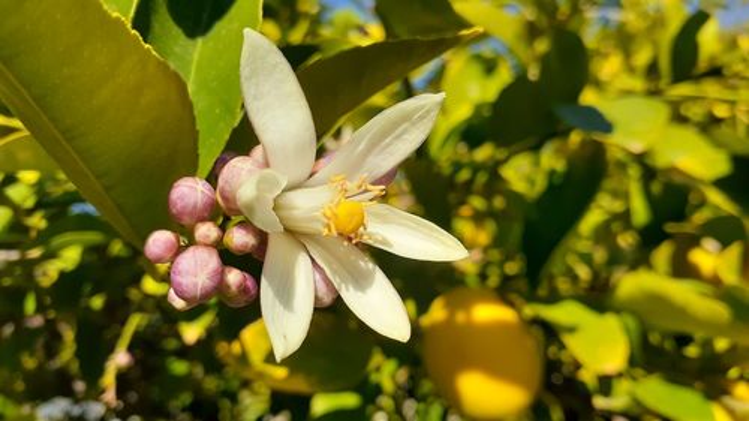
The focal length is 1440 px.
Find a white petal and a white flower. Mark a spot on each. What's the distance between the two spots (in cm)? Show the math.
White petal: pixel (277, 108), depth ≈ 20.0 cm
White flower: pixel (330, 204), depth ≈ 20.7 cm
Difference in the image plane ≈ 1.5 cm
Depth difference = 20.7 − 20.0 = 0.7 cm
Total distance = √(difference in the image plane² + depth difference²) = √(1.5² + 0.7²) = 1.7 cm
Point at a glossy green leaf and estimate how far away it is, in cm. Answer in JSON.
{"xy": [366, 74], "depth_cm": 21.5}
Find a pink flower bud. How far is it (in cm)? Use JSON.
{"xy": [196, 273], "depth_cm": 19.6}
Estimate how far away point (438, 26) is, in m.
0.27
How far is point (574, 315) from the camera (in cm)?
29.4
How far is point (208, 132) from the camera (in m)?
0.21
